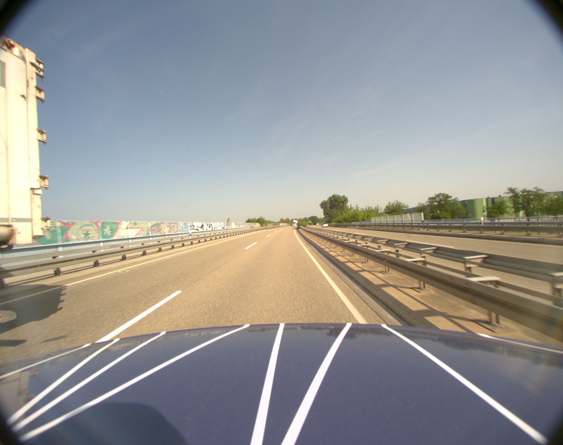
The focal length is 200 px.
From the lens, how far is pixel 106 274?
292 inches

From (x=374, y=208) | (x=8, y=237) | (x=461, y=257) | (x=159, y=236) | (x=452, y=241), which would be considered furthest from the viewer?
(x=374, y=208)

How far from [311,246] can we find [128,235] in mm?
12123

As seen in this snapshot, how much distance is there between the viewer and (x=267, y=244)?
611 inches

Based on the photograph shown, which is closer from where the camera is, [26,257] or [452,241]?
[26,257]

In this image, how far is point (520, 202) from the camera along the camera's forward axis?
76812 mm

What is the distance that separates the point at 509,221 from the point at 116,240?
2507 cm

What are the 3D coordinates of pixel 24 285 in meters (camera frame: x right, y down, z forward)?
(-8.20, 1.92, 6.29)

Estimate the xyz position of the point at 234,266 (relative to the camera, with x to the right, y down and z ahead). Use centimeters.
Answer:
(-190, 167, 784)

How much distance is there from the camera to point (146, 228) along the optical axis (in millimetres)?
14809

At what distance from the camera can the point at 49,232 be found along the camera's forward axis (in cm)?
269

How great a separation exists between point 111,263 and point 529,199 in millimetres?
119640

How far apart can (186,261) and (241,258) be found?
2578 mm

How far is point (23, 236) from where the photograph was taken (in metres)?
2.43

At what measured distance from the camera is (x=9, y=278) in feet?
17.3

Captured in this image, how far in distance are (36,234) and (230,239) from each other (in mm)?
19786

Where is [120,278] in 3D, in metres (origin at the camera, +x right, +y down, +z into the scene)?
(-5.54, 1.83, 6.73)

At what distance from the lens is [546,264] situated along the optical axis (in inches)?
262

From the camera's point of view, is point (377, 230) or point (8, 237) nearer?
point (8, 237)

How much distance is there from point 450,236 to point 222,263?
56.4ft

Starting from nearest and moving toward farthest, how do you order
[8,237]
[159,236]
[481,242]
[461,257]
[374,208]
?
[8,237] → [461,257] → [481,242] → [159,236] → [374,208]

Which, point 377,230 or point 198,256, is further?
point 377,230

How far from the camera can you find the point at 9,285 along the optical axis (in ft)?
20.8
